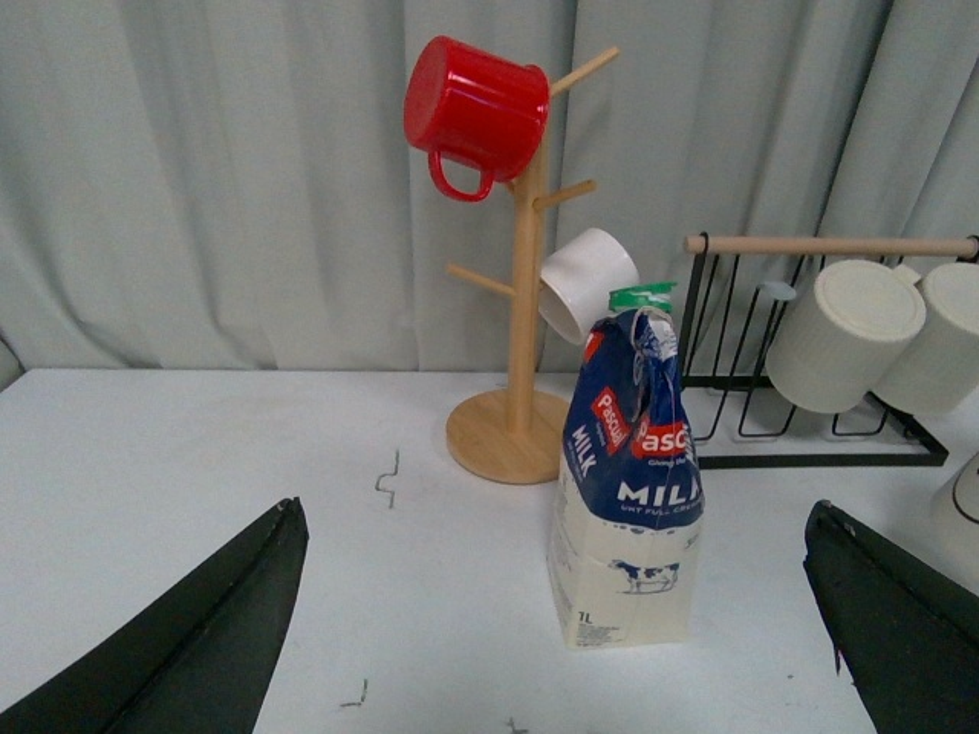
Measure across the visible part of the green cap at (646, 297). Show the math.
True size ≈ 2.9 cm
Edges: (609, 297), (669, 297)
Size in the image = 669 - 609 = 60 px
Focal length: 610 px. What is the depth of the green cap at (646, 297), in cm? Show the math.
Distance = focal length · true size / size in the image = 610 · 2.9 / 60 = 29.5 cm
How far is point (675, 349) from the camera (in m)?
0.275
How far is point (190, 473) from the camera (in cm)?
49.8
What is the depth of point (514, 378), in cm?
49.9
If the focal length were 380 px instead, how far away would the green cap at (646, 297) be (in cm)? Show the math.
Distance = focal length · true size / size in the image = 380 · 2.9 / 60 = 18.4 cm
